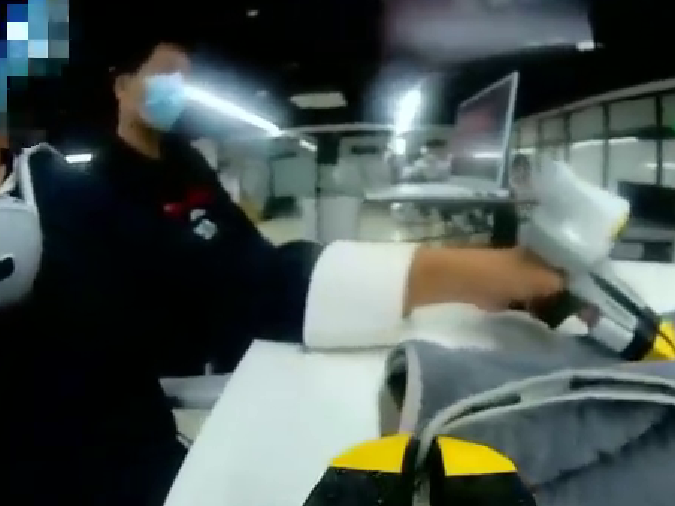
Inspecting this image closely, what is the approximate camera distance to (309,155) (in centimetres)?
444.8

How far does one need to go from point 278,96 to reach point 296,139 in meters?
0.719

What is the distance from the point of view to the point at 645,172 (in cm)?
225.5

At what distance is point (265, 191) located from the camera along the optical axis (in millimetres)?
4538

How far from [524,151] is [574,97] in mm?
1911

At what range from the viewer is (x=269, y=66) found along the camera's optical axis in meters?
3.315

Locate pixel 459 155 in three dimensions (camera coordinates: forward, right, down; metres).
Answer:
(0.749, 0.299, -0.258)

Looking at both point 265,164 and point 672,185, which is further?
point 265,164

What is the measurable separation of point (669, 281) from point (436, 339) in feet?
1.854

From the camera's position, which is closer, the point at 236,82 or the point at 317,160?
the point at 236,82

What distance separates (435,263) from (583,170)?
480.4 cm

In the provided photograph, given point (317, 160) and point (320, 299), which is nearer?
point (320, 299)

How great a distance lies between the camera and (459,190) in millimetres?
547

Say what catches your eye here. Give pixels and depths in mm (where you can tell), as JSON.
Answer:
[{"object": "monitor", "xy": [483, 115], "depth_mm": 608}, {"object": "person", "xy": [139, 264]}]

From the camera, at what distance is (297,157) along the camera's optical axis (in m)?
4.451

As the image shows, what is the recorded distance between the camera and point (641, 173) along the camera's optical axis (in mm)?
2330

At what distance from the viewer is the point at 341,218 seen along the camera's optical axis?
440.7 cm

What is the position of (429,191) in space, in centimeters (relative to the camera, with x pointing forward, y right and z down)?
(56.7, 16.6, -11.7)
